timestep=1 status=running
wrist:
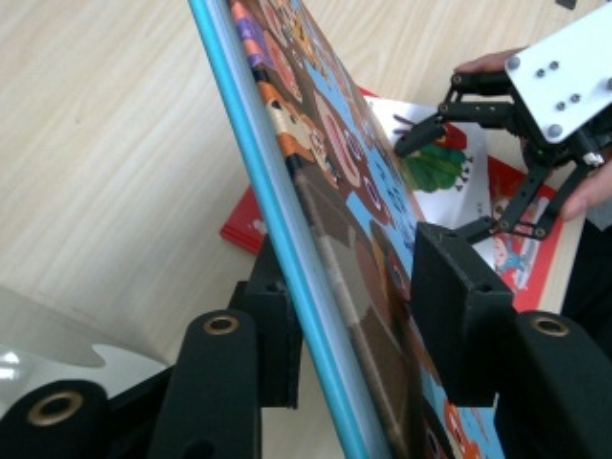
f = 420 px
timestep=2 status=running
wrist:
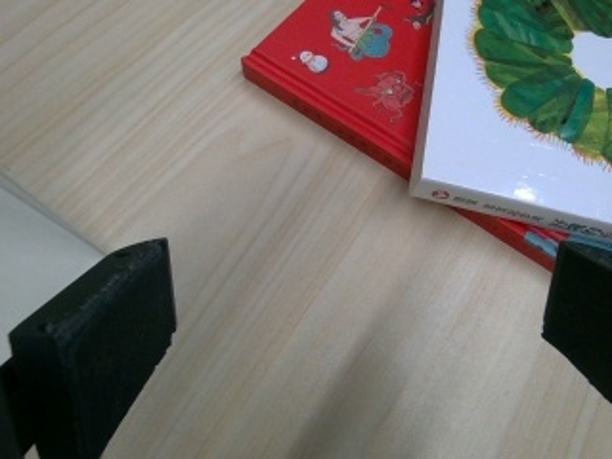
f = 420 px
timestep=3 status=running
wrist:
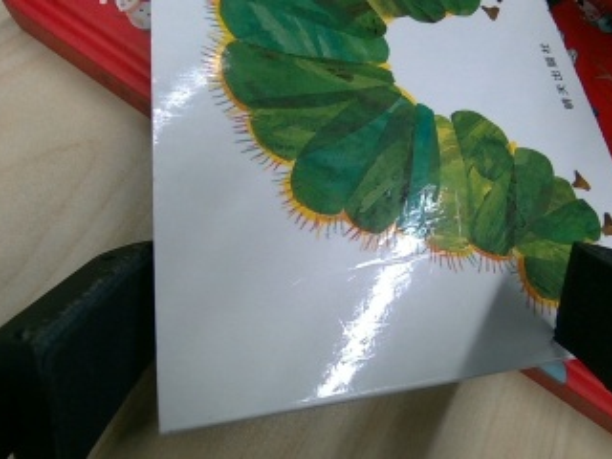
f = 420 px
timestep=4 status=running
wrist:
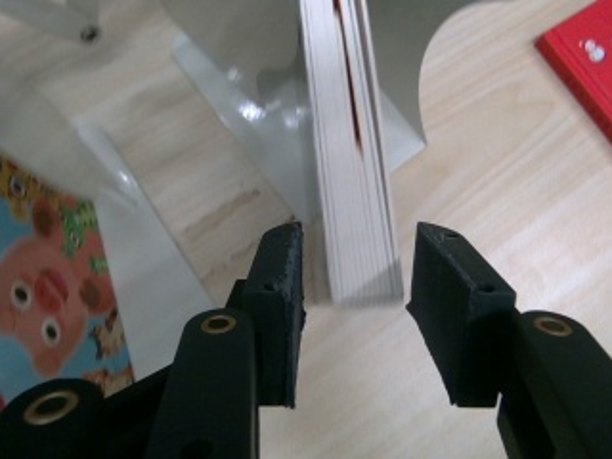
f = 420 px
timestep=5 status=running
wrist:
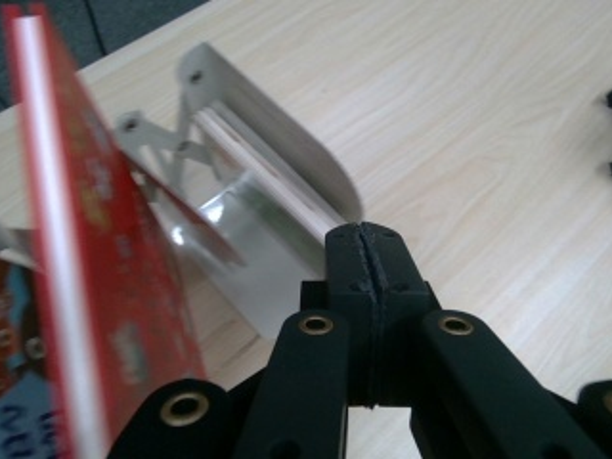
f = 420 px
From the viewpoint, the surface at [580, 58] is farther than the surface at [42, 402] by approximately 25.8 cm.
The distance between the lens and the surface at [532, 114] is 44.6 cm.
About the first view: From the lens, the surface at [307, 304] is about 6.9 cm away.
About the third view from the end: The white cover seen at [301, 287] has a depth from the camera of 7.8 cm.
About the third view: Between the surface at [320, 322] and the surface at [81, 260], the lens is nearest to the surface at [320, 322].
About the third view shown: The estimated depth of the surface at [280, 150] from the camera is 8.7 cm.
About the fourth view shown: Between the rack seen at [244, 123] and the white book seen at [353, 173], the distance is 13.2 cm.
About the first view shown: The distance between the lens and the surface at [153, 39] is 36.9 cm.
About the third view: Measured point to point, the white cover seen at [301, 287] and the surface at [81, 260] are 5.7 cm apart.
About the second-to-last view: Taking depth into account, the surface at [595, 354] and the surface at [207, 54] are 23.7 cm apart.
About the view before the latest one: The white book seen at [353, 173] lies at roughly 11.7 cm from the camera.
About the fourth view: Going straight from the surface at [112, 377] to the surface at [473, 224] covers 19.6 cm.
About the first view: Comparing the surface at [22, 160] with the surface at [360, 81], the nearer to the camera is the surface at [22, 160].
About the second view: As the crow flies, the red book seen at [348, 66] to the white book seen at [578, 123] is 9.9 cm.
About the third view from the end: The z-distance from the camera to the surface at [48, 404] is 5.5 cm.
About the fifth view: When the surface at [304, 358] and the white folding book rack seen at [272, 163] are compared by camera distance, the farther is the white folding book rack seen at [272, 163].
